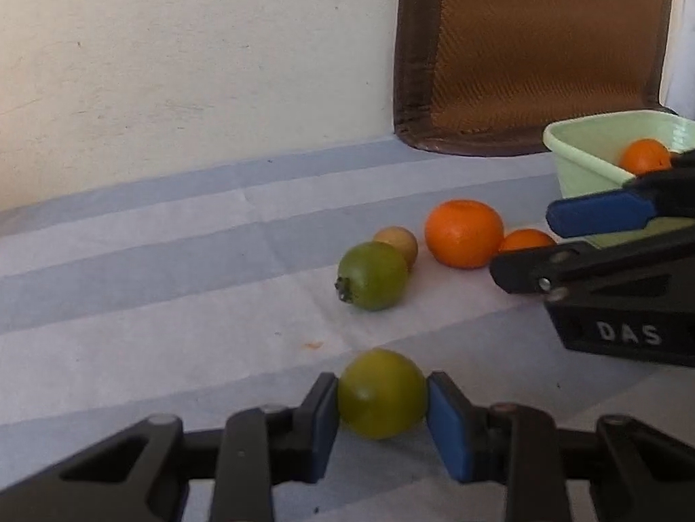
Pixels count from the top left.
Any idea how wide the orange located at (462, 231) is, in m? About 0.038 m
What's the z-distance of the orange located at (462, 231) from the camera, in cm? About 23.5 cm
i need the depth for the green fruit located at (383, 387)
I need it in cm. About 14.1 cm
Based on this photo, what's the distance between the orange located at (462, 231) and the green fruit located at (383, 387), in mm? About 113 mm
